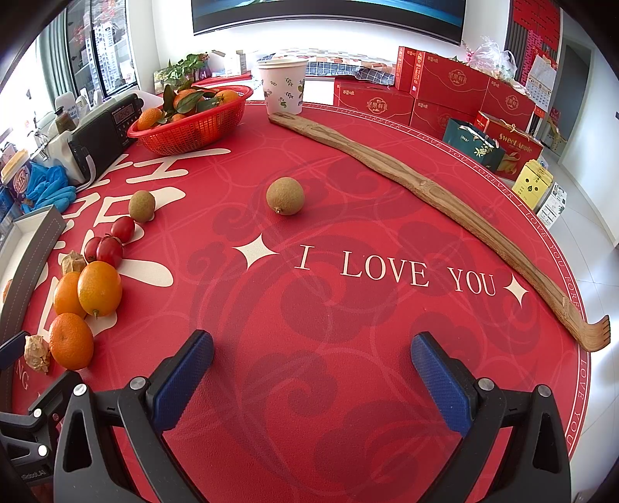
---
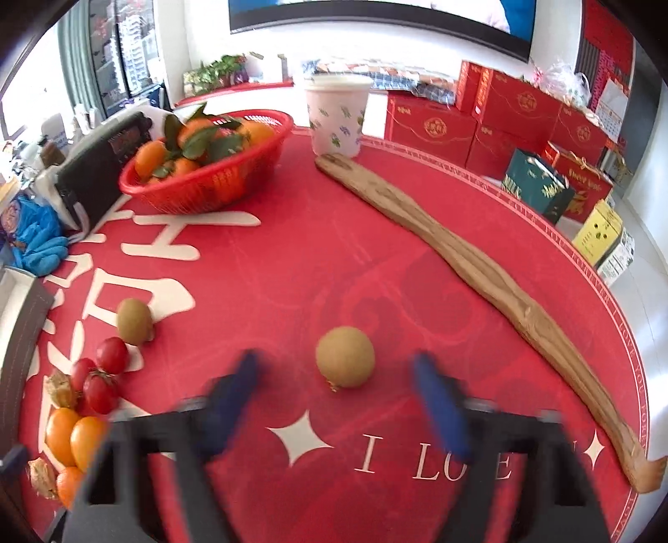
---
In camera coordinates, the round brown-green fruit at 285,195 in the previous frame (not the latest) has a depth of 15.0 centimeters.
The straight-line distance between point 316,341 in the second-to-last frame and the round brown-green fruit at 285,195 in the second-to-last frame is 9.2 centimeters.
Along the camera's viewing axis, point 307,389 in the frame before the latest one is 10.1 centimeters out.
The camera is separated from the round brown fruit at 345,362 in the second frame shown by 10.2 centimeters.
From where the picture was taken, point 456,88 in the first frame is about 80.3 centimeters away.
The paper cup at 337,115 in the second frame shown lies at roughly 20.1 centimeters from the camera.
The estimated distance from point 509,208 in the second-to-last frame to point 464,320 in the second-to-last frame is 16.9 centimeters.
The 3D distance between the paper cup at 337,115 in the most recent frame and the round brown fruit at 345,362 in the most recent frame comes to 21.3 centimeters.
